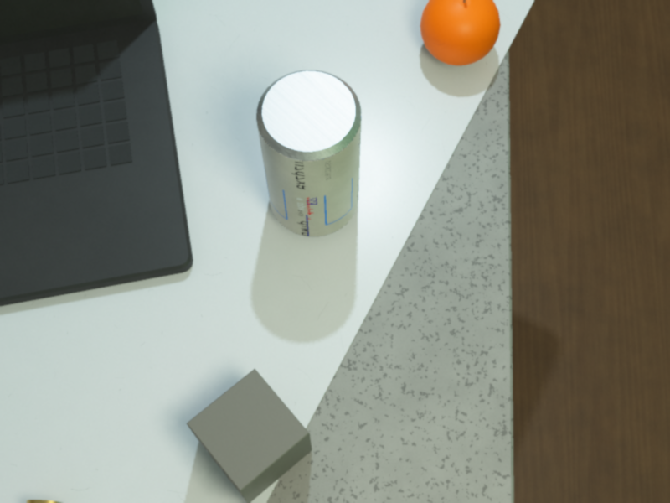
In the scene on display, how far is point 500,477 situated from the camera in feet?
1.98

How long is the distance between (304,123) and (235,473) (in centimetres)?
21.6

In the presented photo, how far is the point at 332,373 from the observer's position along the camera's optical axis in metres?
0.63

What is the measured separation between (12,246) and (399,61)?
0.33 m

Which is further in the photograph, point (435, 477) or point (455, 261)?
point (455, 261)

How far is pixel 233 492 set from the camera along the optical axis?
1.964 feet

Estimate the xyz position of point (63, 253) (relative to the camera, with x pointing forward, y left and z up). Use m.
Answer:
(0.654, 0.193, -0.001)

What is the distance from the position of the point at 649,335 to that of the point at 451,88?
28.39 inches

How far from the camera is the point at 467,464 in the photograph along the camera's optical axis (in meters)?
0.61

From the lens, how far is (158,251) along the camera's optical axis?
0.65 metres

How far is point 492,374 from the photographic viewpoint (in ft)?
2.07

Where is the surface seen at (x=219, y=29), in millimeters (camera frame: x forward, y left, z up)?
(744, 93, 179)

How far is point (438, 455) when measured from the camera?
1.997ft

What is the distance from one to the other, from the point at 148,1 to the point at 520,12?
0.30 metres

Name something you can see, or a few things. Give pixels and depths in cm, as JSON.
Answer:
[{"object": "can", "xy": [311, 151], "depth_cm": 55.9}]

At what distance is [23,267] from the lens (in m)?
0.65

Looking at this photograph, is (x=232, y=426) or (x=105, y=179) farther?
(x=105, y=179)

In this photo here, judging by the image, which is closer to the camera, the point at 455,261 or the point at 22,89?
the point at 455,261
